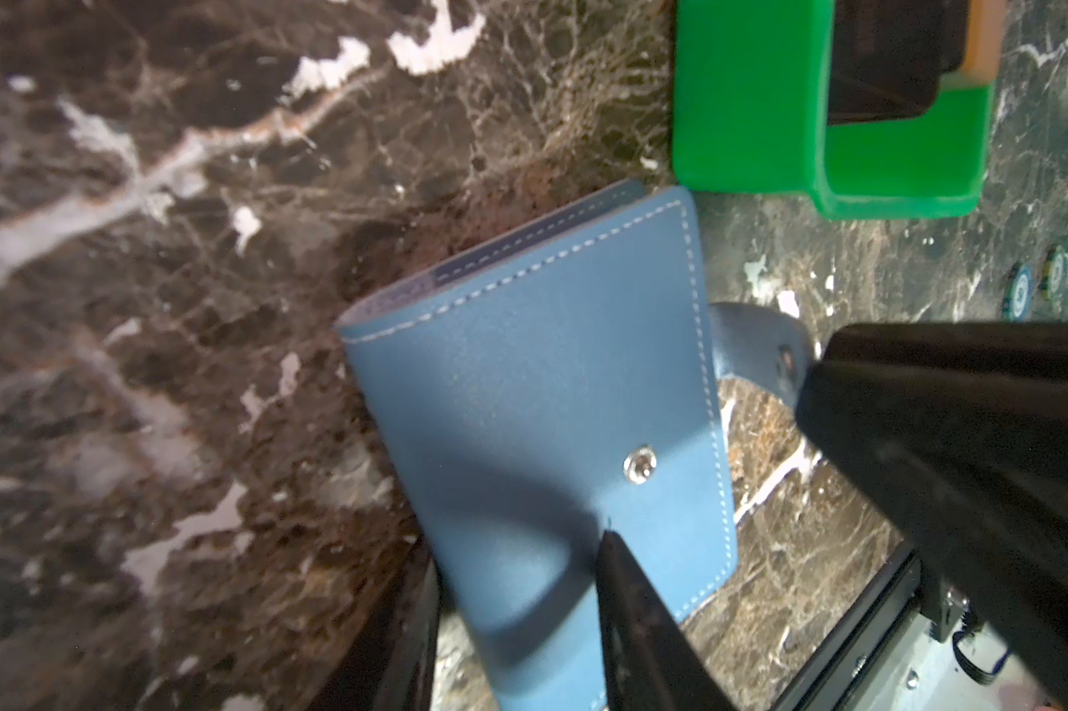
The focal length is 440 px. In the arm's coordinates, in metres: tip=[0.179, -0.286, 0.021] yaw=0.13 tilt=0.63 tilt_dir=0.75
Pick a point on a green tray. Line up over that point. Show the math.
Green tray: pixel (756, 142)
Spot straight below the gripper: (509, 559)
Error right in the image ≈ 0.049 m
Error up in the image ≈ 0.083 m
Image right, in the arm's axes = (cos(yaw), sin(yaw)) = (cos(0.13), sin(0.13)) = (0.992, 0.130)
Image up, in the arm's axes = (-sin(yaw), cos(yaw)) = (-0.130, 0.992)
Move = error right * image right + error up * image up = 0.049 * (0.992, 0.130) + 0.083 * (-0.130, 0.992) = (0.038, 0.089) m
Target = tip + move = (0.179, -0.286) + (0.038, 0.089) = (0.217, -0.197) m
Distance to move = sqrt(0.038^2 + 0.089^2) = 0.097 m
Already lined up (within 0.02 m)? 0.097 >= 0.02, so no
